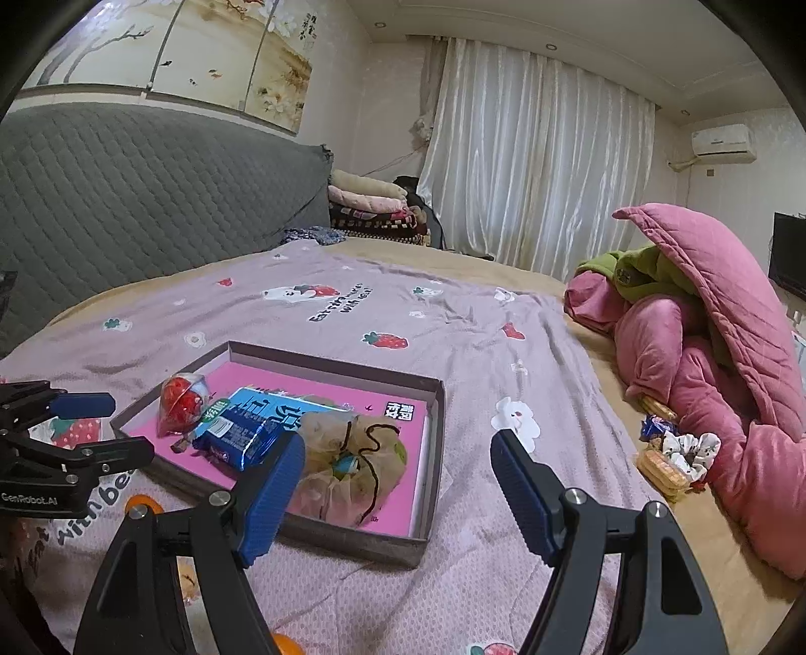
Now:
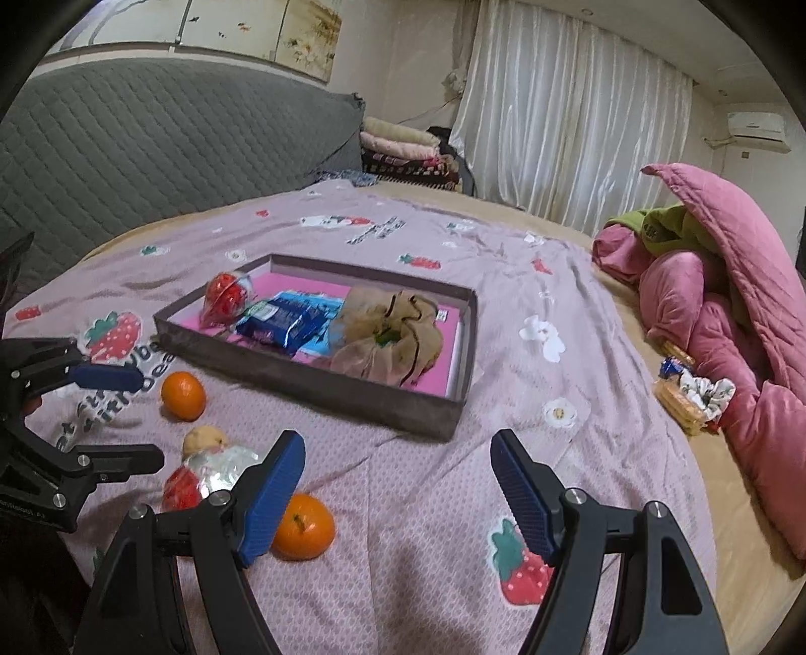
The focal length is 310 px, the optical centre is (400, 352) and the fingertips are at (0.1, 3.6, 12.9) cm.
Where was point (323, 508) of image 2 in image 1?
[294, 641]
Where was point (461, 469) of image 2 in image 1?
[428, 597]
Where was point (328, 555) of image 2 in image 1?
out of view
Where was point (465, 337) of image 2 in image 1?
[432, 441]
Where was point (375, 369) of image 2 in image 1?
[333, 504]
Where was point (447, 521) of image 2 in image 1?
[416, 651]
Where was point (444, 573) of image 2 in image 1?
out of view
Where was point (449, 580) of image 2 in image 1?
out of view
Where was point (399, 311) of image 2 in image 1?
[355, 441]
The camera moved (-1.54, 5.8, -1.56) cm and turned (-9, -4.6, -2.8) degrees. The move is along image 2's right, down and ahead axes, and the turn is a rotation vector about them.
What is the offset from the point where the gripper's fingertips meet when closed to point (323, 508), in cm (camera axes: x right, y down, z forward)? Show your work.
Same point in image 1: (294, 641)
Lens distortion: too large to triangulate
Depth by eye ≈ 14.7 cm
Right of the camera ≈ -4.1 cm
Down from the camera ≈ 8.3 cm
From the fingertips = (right, down, depth) - fingertips = (-4.1, 8.3, 14.7) - (0.1, 3.6, 12.9) = (-4.2, 4.7, 1.8) cm
Would the fingertips close on that exact spot? no
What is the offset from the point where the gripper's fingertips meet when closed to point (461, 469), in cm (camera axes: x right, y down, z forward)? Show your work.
Same point in image 1: (428, 597)
Lens distortion: too large to triangulate
Depth by eye ≈ 18.9 cm
Right of the camera ≈ 4.0 cm
Down from the camera ≈ 7.6 cm
From the fingertips = (right, down, depth) - fingertips = (4.0, 7.6, 18.9) - (0.1, 3.6, 12.9) = (3.9, 4.0, 6.0) cm
Would the fingertips close on that exact spot? no
